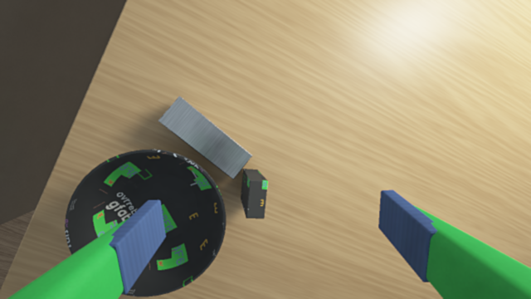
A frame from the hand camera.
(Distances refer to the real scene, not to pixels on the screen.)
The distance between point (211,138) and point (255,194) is 3 inches.
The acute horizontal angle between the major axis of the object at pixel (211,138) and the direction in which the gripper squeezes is 43 deg.
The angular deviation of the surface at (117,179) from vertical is 40 deg.
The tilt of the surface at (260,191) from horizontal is 0 deg.
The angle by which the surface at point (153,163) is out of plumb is 42 deg.
